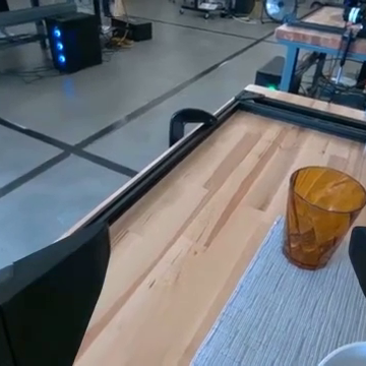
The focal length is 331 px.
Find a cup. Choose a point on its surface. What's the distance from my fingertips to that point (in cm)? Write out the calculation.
Where the fingertips would meet: pixel (237, 243), depth: about 11.0 cm
Cup: pixel (320, 215), depth: about 37.7 cm
Forward = object depth - fingertip depth = 37.7 - 11.0 = 26.7 cm
Right of the fingertips: about 12.0 cm
Down from the fingertips: about 1.5 cm
Total distance = sqrt(forward^2 + right^2 + down^2) = sqrt(26.7^2 + 12.0^2 + 1.5^2) = 29.3 cm
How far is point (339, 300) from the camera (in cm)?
41.0
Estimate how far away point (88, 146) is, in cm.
234.1
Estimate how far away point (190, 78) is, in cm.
351.3
